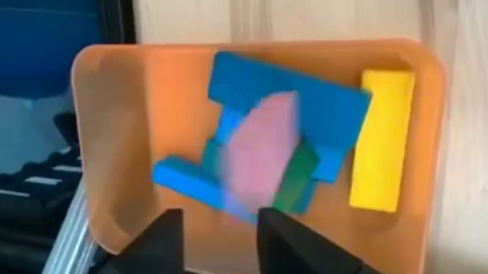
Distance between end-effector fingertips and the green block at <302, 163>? 5 inches.
